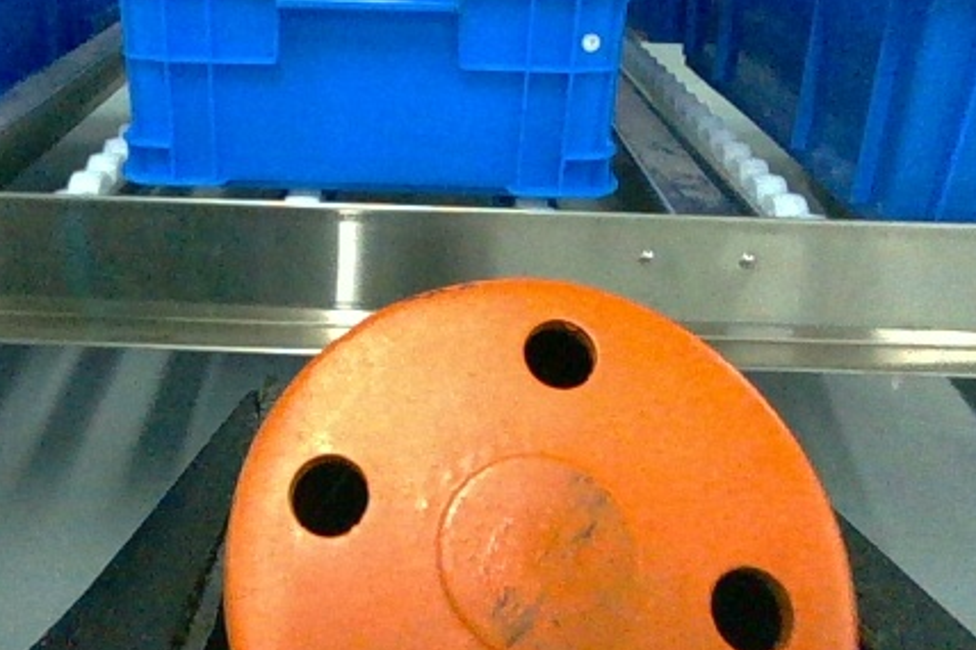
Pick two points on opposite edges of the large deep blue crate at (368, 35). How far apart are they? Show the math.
Real size ≈ 29.3 cm
Endpoints: (125, 28), (620, 44)
Apparent size = √((620 − 125)² + (44 − 28)²) = 495 px
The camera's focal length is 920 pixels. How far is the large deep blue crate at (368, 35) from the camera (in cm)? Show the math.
Distance = focal length × real size / apparent size = 920 × 29.3 / 495 = 54.5 cm
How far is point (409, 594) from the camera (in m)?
0.064
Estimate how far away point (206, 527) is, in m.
0.071
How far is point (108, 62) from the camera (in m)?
0.839
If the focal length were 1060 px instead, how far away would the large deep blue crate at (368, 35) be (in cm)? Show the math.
Distance = focal length × real size / apparent size = 1060 × 29.3 / 495 = 62.7 cm
